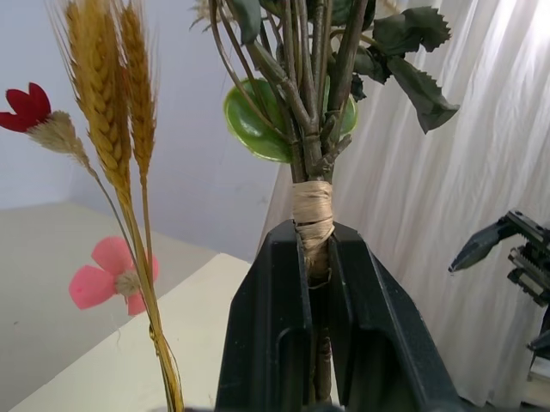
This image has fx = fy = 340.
- How far does the twine wrap lie from the point of view of this shot? Answer in a sentence. Don't guess: give 'n/a' if it isn't shown.
- The distance from the camera to the twine wrap is 9.0 centimeters.
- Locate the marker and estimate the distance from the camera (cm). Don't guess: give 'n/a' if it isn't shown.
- n/a
- I need to know: is pixel (150,297) nearer the camera than pixel (39,393) is?
- yes
